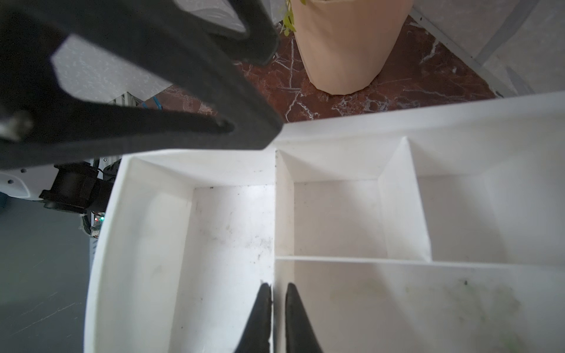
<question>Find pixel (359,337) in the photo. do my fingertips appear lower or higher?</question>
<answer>Higher.</answer>
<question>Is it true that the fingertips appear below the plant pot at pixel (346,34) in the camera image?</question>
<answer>Yes.</answer>
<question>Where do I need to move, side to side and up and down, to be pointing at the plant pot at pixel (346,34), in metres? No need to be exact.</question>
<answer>0.09m to the right and 0.13m up.</answer>
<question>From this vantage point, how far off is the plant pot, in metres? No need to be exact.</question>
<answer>0.27m.</answer>
